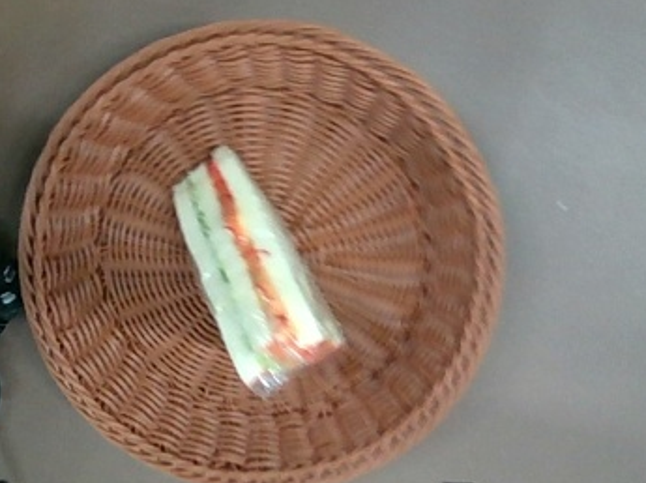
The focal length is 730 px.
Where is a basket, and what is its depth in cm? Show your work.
Position in the image: (431, 156)
Opposite edges: (19, 256), (502, 256)
Apparent size = 502 - 19 = 483 px
Physical size ~ 29.3 cm
Distance from the camera = focal length * physical size / apparent size = 730 * 29.3 / 483 = 44.3 cm
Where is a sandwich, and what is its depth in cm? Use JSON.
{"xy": [253, 276], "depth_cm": 39.7}
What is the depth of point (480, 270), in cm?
43.7
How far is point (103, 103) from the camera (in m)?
0.42
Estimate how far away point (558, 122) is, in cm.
47.2
